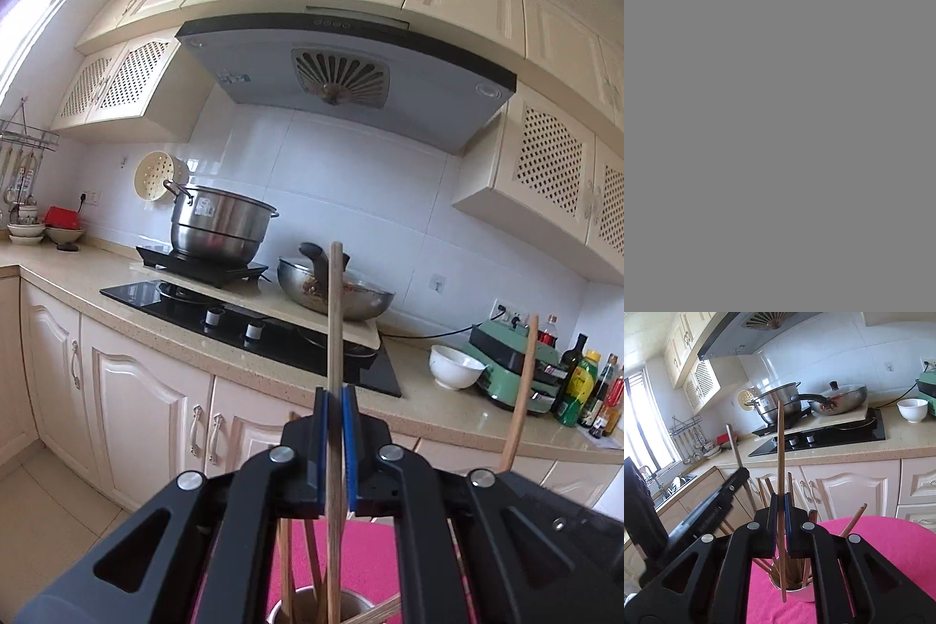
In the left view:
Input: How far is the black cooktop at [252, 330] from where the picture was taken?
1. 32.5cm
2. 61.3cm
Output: 2
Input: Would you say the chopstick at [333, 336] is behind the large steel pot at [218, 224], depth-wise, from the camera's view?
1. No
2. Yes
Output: 1
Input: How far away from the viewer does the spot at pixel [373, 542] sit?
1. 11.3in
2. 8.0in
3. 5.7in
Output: 1
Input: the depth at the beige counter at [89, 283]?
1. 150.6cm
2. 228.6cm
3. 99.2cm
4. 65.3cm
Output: 4
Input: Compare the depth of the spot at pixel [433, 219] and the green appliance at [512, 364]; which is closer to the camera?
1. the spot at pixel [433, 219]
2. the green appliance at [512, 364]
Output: 2
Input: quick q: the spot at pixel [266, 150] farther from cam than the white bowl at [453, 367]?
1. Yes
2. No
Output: 1
